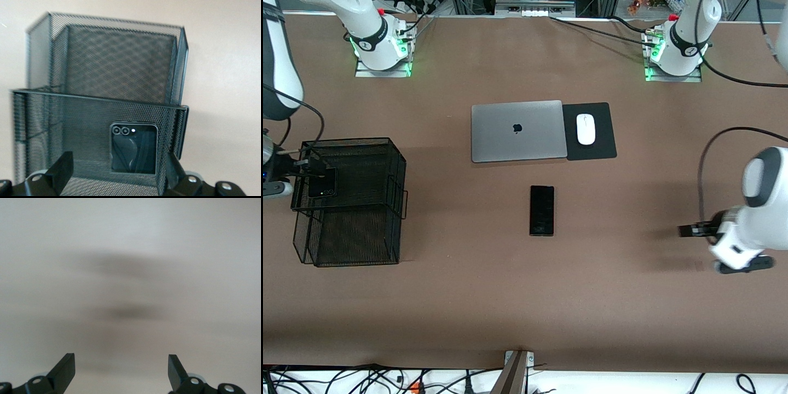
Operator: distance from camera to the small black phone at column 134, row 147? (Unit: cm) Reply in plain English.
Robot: It's 23.9 cm away.
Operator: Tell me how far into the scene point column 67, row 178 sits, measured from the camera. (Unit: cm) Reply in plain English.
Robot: Estimated at 13.6 cm.
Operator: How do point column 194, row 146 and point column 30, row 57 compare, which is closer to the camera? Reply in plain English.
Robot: Point column 30, row 57 sits closer.
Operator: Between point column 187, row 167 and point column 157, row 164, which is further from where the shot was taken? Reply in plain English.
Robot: Point column 187, row 167 is more distant.
